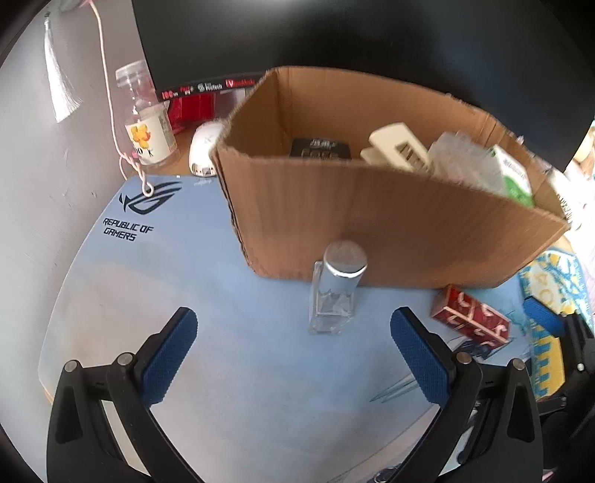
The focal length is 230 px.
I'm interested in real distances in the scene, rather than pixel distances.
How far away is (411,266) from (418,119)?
159 mm

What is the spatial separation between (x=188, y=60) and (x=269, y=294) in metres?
0.232

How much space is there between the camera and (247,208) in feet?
0.340

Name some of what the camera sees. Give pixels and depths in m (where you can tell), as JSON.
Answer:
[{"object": "green packet", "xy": [514, 178]}, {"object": "dark monitor", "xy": [334, 33]}, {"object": "cream remote", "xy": [402, 148], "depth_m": 0.134}, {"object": "labelled jar", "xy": [147, 123], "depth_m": 0.195}, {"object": "cardboard box", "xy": [372, 230], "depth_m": 0.101}, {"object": "silver cap", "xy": [345, 259], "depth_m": 0.091}]

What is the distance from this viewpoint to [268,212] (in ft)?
0.332

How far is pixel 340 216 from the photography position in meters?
0.096

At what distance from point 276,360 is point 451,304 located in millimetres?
126

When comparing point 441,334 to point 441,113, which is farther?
point 441,113

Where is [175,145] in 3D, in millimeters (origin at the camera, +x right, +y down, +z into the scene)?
(-157, -130, 255)

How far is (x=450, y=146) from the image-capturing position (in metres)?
0.110

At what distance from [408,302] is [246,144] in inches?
6.15

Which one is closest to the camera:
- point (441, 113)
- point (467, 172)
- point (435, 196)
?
point (435, 196)

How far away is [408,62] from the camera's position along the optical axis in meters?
0.141

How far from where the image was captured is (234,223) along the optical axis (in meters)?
0.121

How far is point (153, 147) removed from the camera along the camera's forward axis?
222mm

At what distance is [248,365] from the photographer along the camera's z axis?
131 mm

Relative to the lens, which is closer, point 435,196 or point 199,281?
point 435,196

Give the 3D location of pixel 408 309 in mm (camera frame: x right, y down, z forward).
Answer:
(53, 31, 96)
